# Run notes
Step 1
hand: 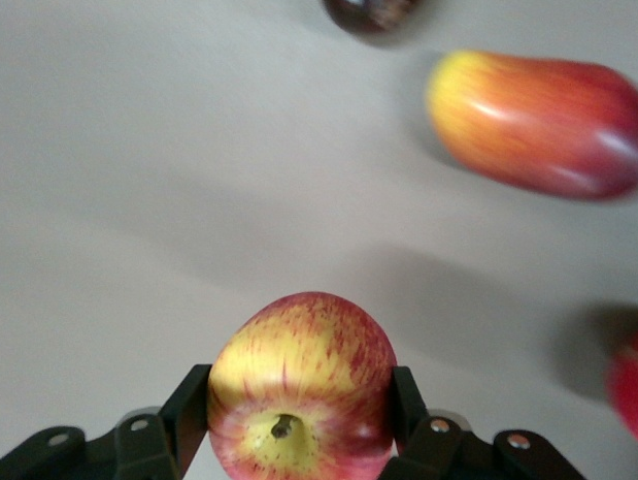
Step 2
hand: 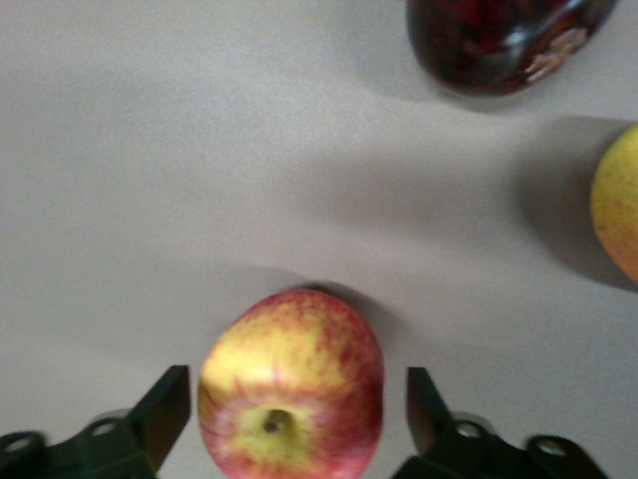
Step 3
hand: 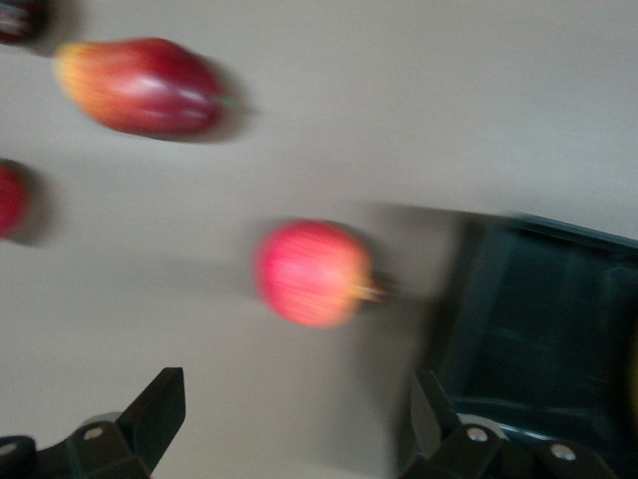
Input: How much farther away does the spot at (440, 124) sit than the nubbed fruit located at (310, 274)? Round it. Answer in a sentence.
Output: Compared with the nubbed fruit located at (310, 274), the spot at (440, 124) is farther from the lens by 4 centimeters.
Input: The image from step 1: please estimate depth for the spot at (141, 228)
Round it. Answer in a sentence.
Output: From where the picture was taken, the spot at (141, 228) is about 32 centimeters away.
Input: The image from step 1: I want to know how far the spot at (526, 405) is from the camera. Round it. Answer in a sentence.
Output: From the look of it, the spot at (526, 405) is 29 centimeters from the camera.
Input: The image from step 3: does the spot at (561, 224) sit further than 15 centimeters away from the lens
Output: Yes.
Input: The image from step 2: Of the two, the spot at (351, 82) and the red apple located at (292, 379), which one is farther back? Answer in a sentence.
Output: Ranking the spot at (351, 82) and the red apple located at (292, 379) by depth, the farther comes out as the spot at (351, 82).
